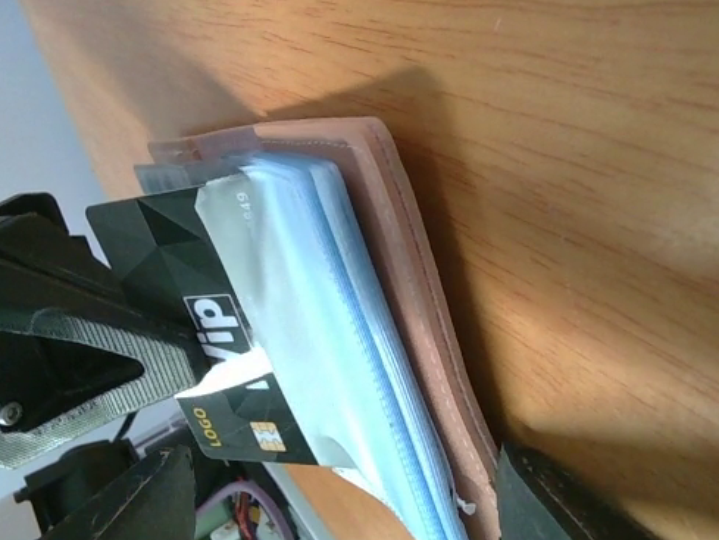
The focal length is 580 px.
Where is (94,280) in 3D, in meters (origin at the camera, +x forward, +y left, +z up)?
(0.161, 0.075, -0.003)

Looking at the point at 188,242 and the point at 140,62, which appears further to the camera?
the point at 140,62

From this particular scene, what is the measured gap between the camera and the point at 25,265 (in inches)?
6.44

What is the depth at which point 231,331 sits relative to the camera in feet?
0.484

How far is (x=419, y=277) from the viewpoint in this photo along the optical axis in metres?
0.087

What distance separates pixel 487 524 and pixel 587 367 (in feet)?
0.173

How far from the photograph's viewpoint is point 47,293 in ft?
0.501

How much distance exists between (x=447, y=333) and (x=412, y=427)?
0.023 meters

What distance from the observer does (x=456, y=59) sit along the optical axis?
0.068 metres

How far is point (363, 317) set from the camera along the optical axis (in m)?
0.097

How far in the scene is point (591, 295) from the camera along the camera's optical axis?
2.62 inches

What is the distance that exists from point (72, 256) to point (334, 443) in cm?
9.6

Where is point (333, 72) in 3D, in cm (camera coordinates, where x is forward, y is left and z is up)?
(9.3, 0.4, 3.2)

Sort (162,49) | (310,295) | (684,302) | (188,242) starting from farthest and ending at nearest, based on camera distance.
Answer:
(162,49)
(188,242)
(310,295)
(684,302)

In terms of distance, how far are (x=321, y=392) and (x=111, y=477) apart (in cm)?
35.4

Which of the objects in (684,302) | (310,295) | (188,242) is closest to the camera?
(684,302)

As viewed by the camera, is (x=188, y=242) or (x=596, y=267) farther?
(x=188, y=242)

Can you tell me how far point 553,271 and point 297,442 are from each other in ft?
0.353

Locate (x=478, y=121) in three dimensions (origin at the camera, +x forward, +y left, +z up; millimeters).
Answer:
(69, -14, 18)

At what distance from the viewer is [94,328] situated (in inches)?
5.88

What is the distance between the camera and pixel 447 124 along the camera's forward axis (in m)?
0.075

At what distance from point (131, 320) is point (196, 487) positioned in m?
0.324

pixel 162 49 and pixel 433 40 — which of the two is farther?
pixel 162 49
